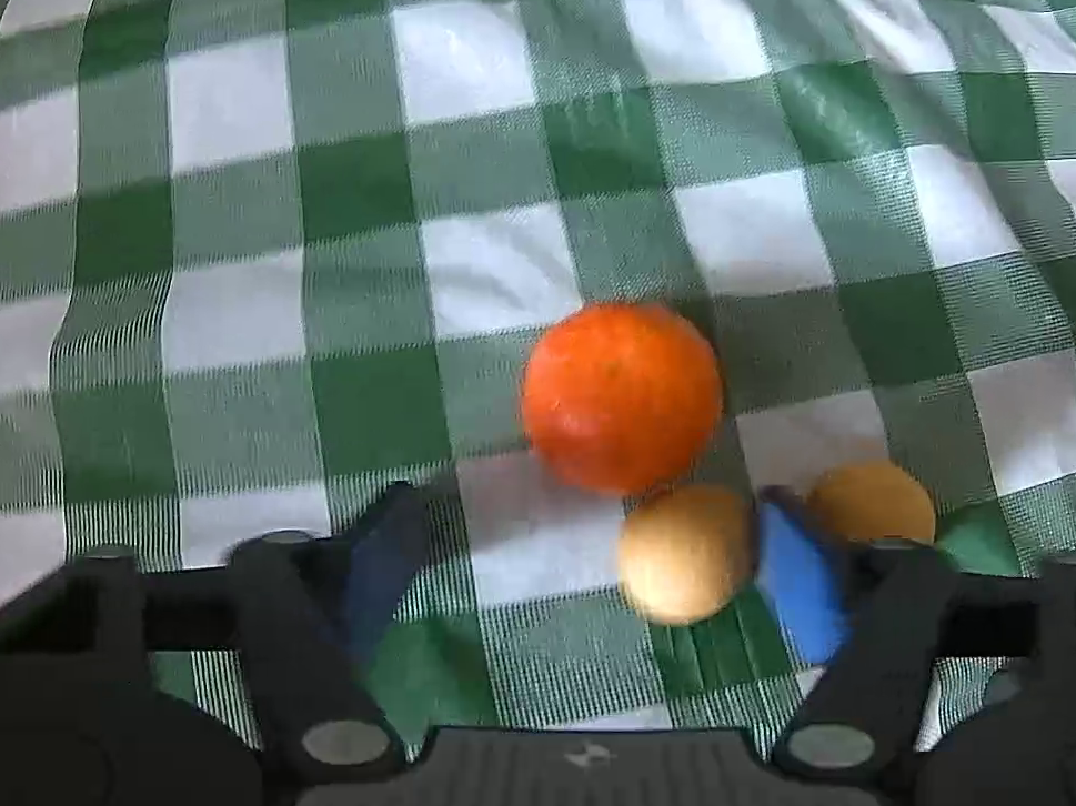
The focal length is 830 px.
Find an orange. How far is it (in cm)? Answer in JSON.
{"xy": [620, 395], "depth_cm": 14.6}
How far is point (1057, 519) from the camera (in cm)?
16.8
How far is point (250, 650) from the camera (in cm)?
7.2
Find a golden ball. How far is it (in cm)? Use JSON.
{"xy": [687, 541], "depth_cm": 14.4}
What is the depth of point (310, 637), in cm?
7.5
